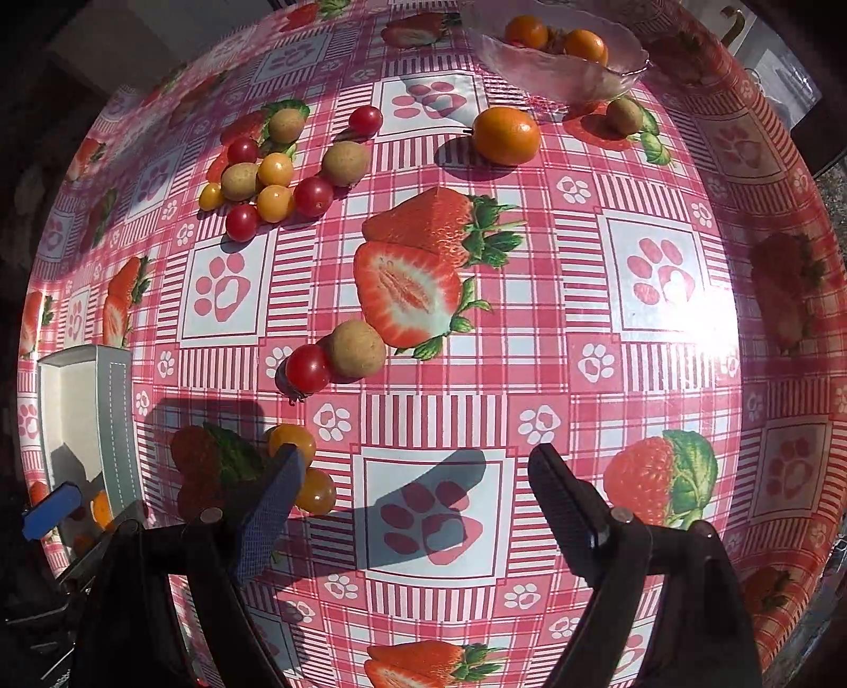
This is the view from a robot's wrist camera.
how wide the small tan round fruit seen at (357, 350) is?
~2.5 centimeters.

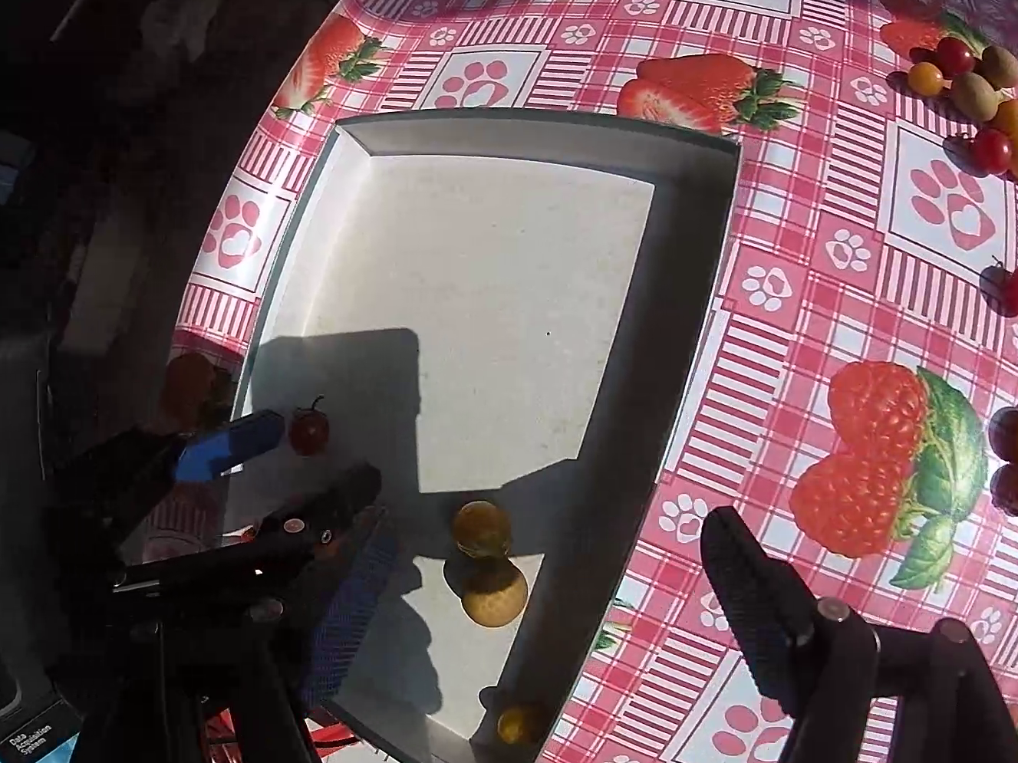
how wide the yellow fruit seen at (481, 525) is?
~2.4 centimeters.

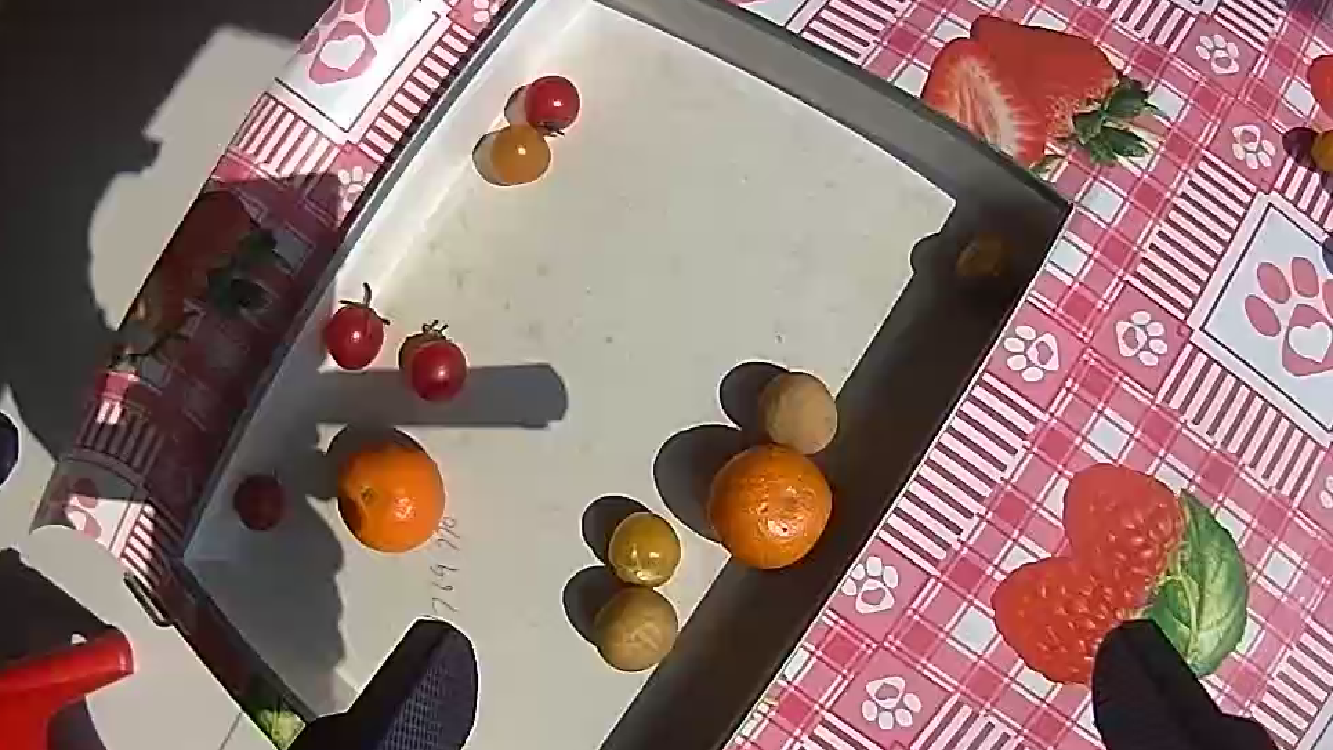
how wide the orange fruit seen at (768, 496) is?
~3.7 centimeters.

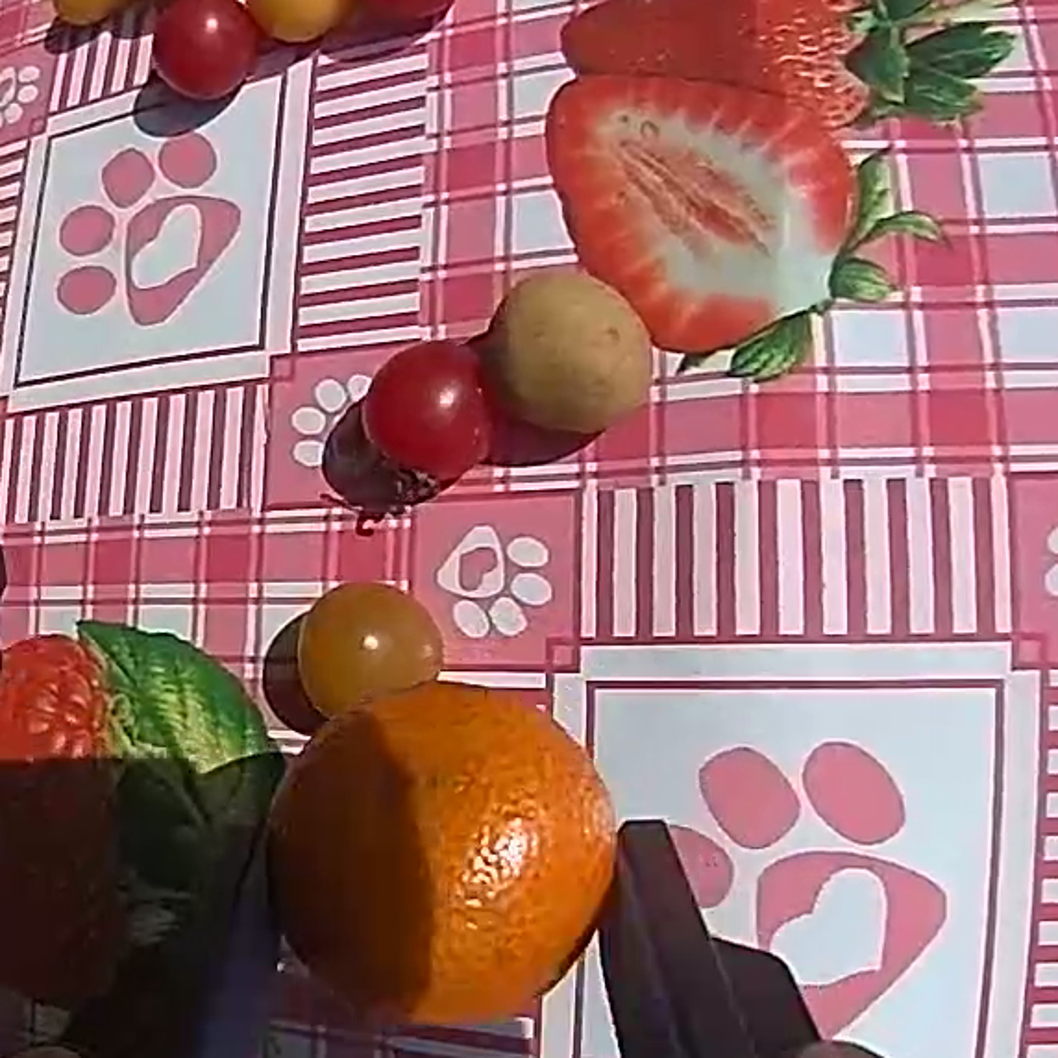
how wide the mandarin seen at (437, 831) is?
~3.5 centimeters.

